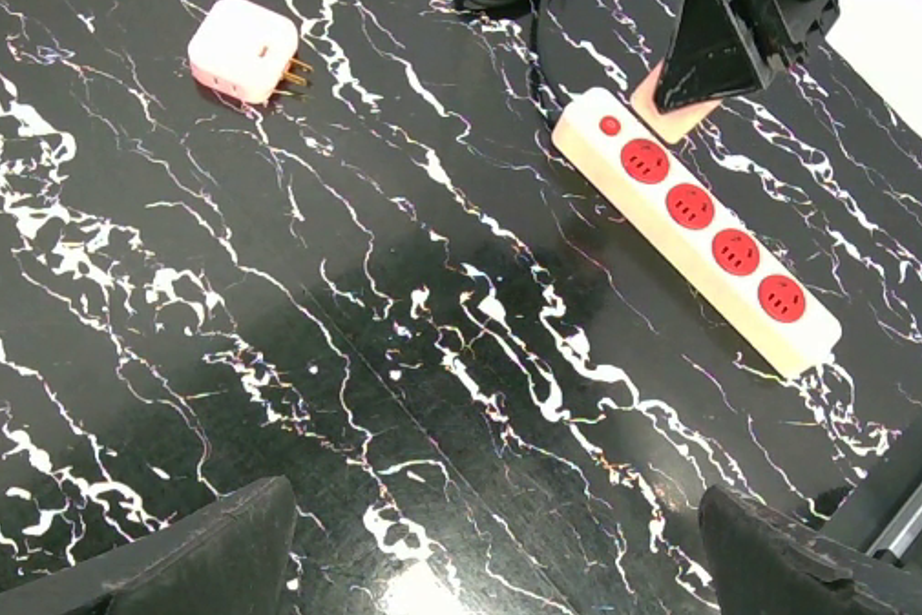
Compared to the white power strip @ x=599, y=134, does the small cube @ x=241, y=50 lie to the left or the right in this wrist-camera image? left
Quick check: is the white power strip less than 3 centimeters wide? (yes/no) no
